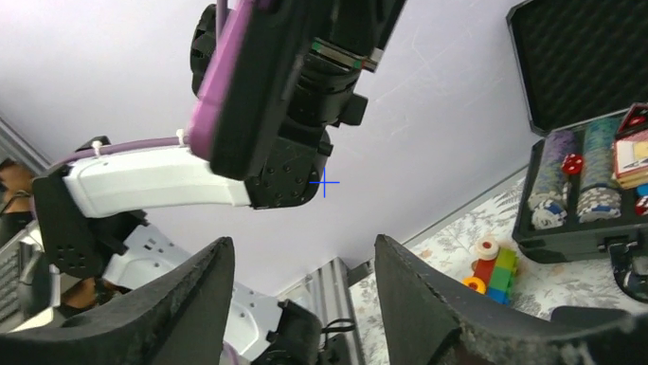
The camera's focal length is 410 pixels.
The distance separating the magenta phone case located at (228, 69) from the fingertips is 7 cm.
